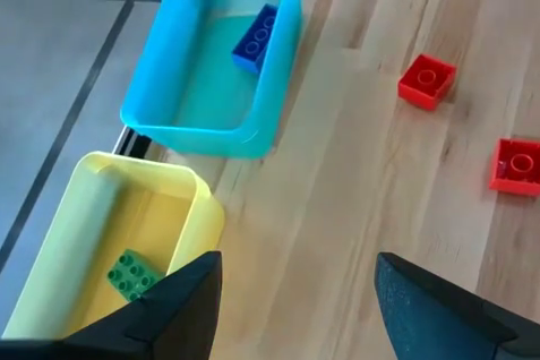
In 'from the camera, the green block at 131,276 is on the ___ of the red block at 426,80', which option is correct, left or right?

left

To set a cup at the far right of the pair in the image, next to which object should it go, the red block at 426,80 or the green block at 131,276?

the red block

